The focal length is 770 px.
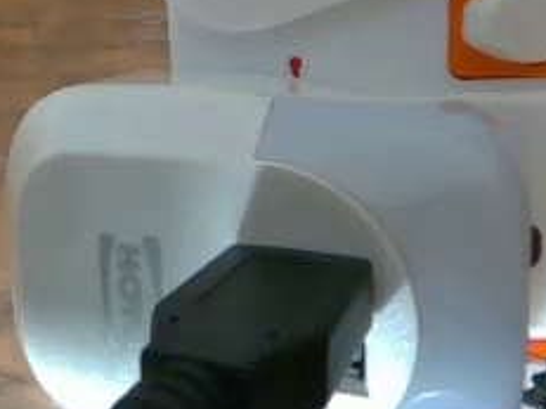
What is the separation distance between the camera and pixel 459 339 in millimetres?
87

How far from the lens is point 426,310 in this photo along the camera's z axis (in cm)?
8.6

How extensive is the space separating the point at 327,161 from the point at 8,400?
13.4 centimetres

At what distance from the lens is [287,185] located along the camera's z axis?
0.282 feet

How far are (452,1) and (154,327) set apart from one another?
0.065 m

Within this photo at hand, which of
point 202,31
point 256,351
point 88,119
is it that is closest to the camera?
point 256,351

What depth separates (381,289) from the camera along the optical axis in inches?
3.36

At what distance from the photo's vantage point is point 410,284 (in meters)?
0.085

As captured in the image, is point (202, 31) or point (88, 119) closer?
point (88, 119)

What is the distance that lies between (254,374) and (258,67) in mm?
66

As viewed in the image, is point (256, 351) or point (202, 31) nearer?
point (256, 351)

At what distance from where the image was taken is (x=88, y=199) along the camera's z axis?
0.094 m

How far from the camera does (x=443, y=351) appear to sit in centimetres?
8.7

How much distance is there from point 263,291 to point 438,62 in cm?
5.1

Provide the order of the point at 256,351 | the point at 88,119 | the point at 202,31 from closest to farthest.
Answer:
the point at 256,351, the point at 88,119, the point at 202,31

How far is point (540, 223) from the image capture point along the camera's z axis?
0.375 ft

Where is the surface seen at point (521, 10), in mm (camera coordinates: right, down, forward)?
(32, -26, 106)

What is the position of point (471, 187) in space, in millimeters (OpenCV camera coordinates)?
(21, -2, 87)

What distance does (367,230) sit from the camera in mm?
84

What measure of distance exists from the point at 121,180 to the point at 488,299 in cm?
4.3

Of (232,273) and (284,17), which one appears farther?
(284,17)

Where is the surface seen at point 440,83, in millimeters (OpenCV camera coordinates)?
(23, -17, 111)
